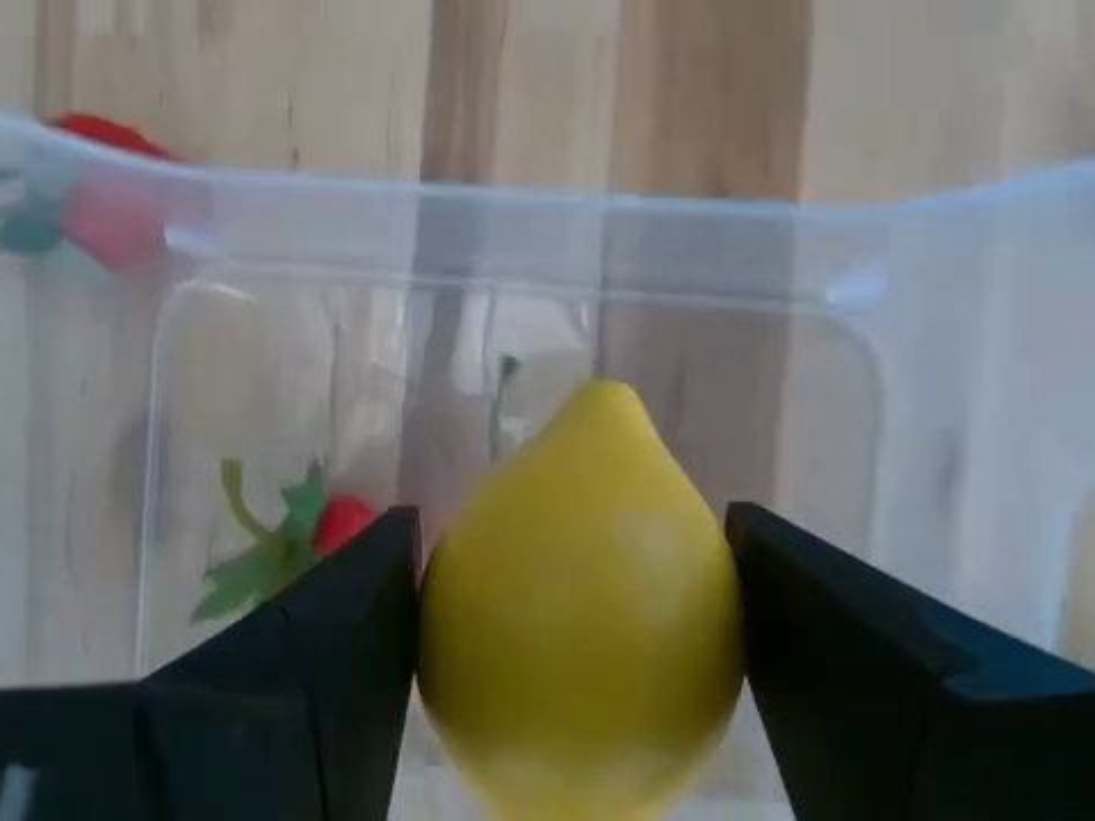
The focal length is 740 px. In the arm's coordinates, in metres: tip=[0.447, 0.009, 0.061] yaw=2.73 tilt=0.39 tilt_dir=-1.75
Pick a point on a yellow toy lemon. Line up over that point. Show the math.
Yellow toy lemon: at (580, 589)
Spot straight below the gripper: (584, 537)
Gap right in the picture: about -0.001 m
Gap up in the picture: about -0.001 m
Picture right, in the arm's axes = (cos(yaw), sin(yaw)) = (cos(2.73), sin(2.73)) = (-0.916, 0.400)
Picture up, in the arm's axes = (-sin(yaw), cos(yaw)) = (-0.400, -0.916)
Move = gap right * picture right + gap up * picture up = -0.001 * (-0.916, 0.400) + (-0.001) * (-0.400, -0.916) = (0.001, 0.001) m
Target = tip + move = (0.447, 0.009) + (0.001, 0.001) = (0.448, 0.010) m
Length of the move = sqrt(0.001^2 + 0.001^2) = 0.001 m
Already lined up (within 0.02 m)? 0.001 < 0.02, so yes
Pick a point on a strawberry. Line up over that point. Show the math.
Strawberry: at (343, 514)
Spot straight below the gripper: (584, 537)
Gap right in the picture: about -0.057 m
Gap up in the picture: about -0.005 m (measured parallel to the ground, though from here the point appears above the landing spot)
Picture right, in the arm's axes = (cos(yaw), sin(yaw)) = (cos(2.73), sin(2.73)) = (-0.916, 0.400)
Picture up, in the arm's axes = (-sin(yaw), cos(yaw)) = (-0.400, -0.916)
Move = gap right * picture right + gap up * picture up = -0.057 * (-0.916, 0.400) + (-0.005) * (-0.400, -0.916) = (0.054, -0.018) m
Target = tip + move = (0.447, 0.009) + (0.054, -0.018) = (0.501, -0.009) m
Length of the move = sqrt(0.054^2 + (-0.018)^2) = 0.057 m
Already lined up (within 0.02 m)? 0.057 >= 0.02, so no
